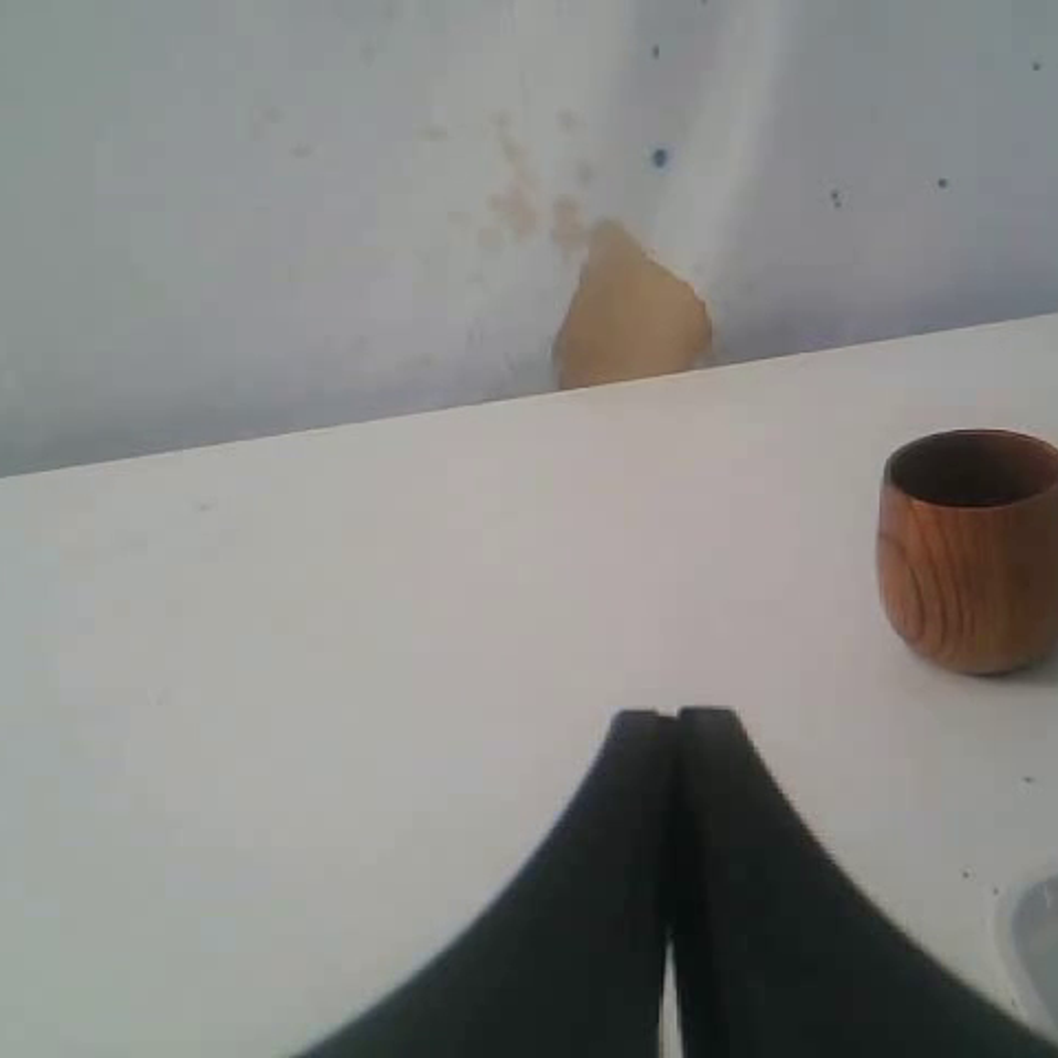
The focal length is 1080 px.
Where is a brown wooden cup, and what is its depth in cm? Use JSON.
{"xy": [979, 554], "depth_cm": 37.8}
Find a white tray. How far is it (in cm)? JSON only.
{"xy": [1056, 913], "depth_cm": 31.4}
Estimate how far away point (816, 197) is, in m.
0.720
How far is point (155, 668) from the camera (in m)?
0.502
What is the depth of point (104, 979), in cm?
34.7
